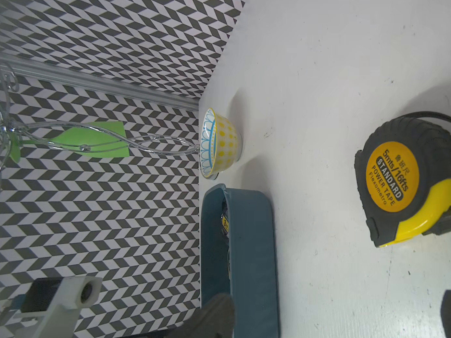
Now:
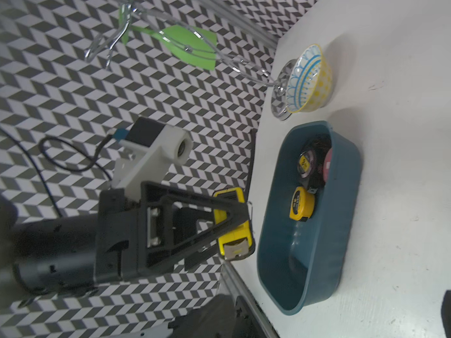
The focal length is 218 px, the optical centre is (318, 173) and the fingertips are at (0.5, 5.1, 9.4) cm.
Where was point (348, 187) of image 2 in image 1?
[261, 237]
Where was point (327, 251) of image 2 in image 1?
[252, 309]
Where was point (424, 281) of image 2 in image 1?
[333, 313]
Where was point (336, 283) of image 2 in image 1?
[276, 337]
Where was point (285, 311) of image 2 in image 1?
out of view
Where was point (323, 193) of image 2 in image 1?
[230, 253]
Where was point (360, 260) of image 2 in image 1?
[289, 306]
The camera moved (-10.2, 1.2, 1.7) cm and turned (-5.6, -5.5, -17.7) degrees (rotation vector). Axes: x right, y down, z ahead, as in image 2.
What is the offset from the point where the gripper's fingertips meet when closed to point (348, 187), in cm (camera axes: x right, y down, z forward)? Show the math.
In image 1: (261, 237)
Lens distortion: small
Without the rotation = (261, 237) rotated by (5.6, 5.5, 17.7) degrees = (271, 197)
Shift in x = 271 - 348 = -77 px
Pixels from centre = 271 - 318 = -47 px
Depth = (focal length · move right - pixels from centre · move ahead) / shift = (218 · (-10.2) - (-47) · 1.7) / (-77) = (-2223.6 - (-79.9)) / (-77) = -2143.7 / (-77) = 27.8 cm
Right of the camera ≈ 3.8 cm
Down from the camera ≈ 1.6 cm
From the fingertips = (right, down, depth) - fingertips = (3.8, 1.6, 27.8) - (0.5, 5.1, 9.4) = (3.3, -3.5, 18.4) cm
Between the fingers? no
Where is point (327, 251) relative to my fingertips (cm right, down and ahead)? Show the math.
In image 1: (252, 309)
Lens distortion: small
Without the rotation = (252, 309) rotated by (5.6, 5.5, 17.7) degrees = (245, 257)
Shift in x = 245 - 327 = -82 px
Pixels from centre = 245 - 318 = -73 px
Depth = (focal length · move right - pixels from centre · move ahead) / shift = (218 · (-10.2) - (-73) · 1.7) / (-82) = (-2223.6 - (-124.1)) / (-82) = -2099.5 / (-82) = 25.6 cm
Right of the camera ≈ 1.1 cm
Down from the camera ≈ 8.6 cm
From the fingertips = (right, down, depth) - fingertips = (1.1, 8.6, 25.6) - (0.5, 5.1, 9.4) = (0.6, 3.5, 16.2) cm
Between the fingers? no
